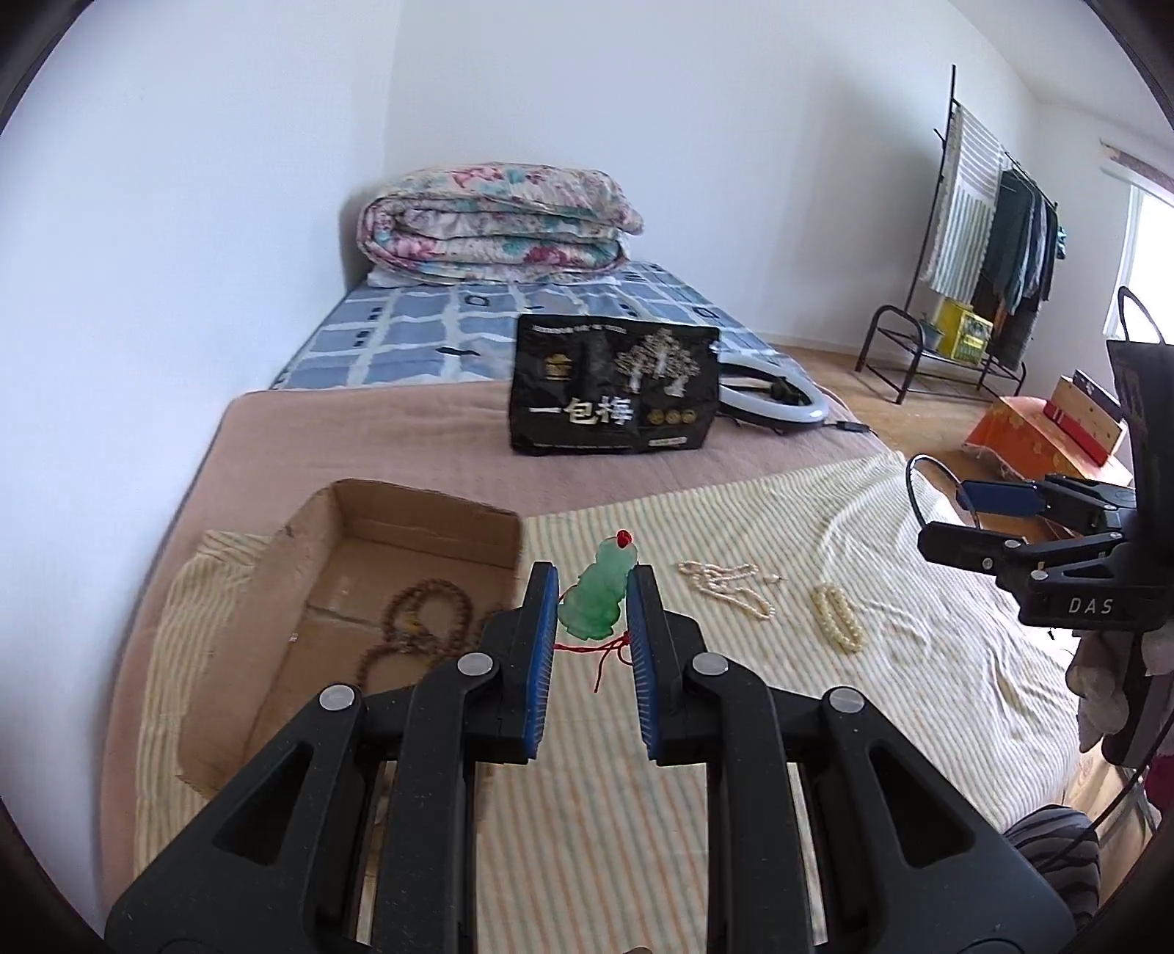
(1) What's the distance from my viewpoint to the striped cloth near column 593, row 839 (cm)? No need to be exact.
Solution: 20 centimetres
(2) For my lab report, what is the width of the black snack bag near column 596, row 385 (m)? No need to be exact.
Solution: 0.15 metres
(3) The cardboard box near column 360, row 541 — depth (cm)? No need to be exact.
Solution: 35 centimetres
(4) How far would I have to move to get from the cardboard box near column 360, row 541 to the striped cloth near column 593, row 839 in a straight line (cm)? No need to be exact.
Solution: 29 centimetres
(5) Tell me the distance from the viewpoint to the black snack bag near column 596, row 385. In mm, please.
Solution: 480 millimetres
